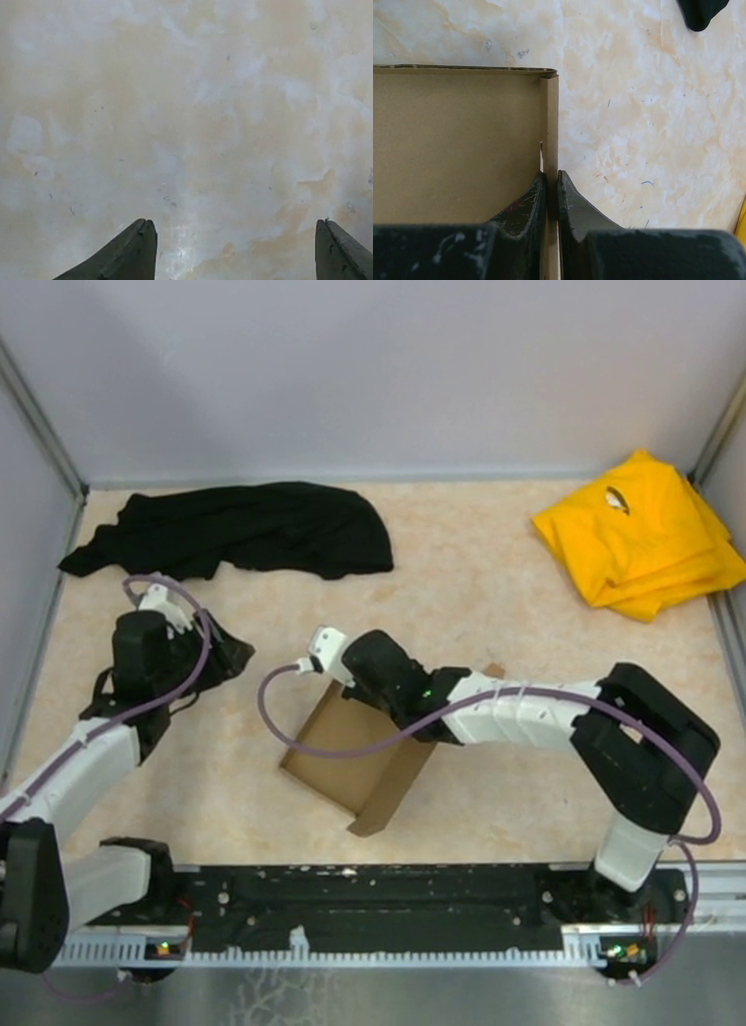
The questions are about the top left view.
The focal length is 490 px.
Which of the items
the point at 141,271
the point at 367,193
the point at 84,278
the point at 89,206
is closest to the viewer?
the point at 84,278

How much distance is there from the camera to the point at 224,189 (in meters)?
0.250

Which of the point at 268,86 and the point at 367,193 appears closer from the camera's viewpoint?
the point at 268,86

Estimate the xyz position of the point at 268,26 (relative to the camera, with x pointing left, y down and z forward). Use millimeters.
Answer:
(-45, -62, 272)

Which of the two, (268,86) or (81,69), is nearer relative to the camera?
(81,69)

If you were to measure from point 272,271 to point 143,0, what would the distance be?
0.501 feet

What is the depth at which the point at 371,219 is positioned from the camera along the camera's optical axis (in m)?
0.291

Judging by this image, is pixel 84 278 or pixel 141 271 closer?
pixel 84 278

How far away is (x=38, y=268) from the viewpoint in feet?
0.686

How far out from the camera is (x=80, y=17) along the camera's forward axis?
0.229 m

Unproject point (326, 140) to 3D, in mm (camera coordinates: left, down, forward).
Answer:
(-82, 0, 282)

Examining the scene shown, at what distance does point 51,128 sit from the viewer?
21.8 centimetres

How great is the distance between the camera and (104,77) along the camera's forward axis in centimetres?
23.1

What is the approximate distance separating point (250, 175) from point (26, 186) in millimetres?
111

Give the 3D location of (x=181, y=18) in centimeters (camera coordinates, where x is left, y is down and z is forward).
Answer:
(0.2, -6.0, 25.1)

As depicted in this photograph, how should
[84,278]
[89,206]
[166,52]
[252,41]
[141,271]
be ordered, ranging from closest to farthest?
[84,278] → [141,271] → [89,206] → [166,52] → [252,41]

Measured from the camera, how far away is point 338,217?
0.919 feet

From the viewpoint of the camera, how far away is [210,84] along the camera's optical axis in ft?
0.832

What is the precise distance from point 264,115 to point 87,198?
0.105m

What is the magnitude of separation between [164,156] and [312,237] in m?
0.099

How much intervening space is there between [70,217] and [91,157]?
0.092 feet

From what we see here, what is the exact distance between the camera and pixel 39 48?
0.722 feet

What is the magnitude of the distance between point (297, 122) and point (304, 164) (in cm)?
2.4
